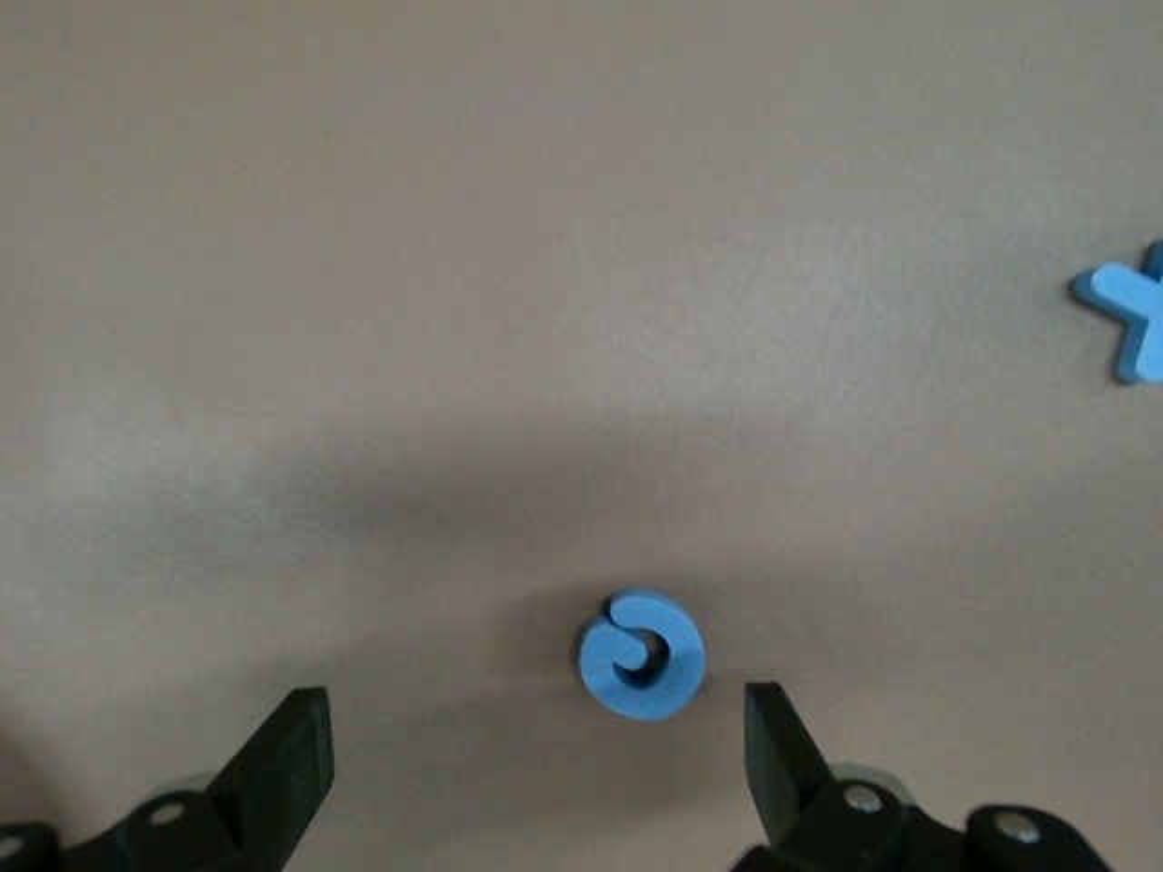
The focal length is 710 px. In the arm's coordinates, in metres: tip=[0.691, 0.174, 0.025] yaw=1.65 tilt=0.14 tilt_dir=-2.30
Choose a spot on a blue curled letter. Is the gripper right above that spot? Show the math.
Blue curled letter: at (631, 682)
Going straight down, the gripper lands at: (555, 656)
Gap right in the image ~ 0.021 m
Gap up in the image ~ -0.006 m
Image right, in the arm's axes = (cos(yaw), sin(yaw)) = (cos(1.65), sin(1.65)) = (-0.079, 0.997)
Image up, in the arm's axes = (-sin(yaw), cos(yaw)) = (-0.997, -0.079)
Move = gap right * image right + gap up * image up = 0.021 * (-0.079, 0.997) + (-0.006) * (-0.997, -0.079) = (0.004, 0.021) m
Target = tip + move = (0.691, 0.174) + (0.004, 0.021) = (0.695, 0.195) m
Length of the move = sqrt(0.004**2 + 0.021**2) = 0.021 m
Lined up (within 0.02 m)? 0.021 >= 0.02, so no
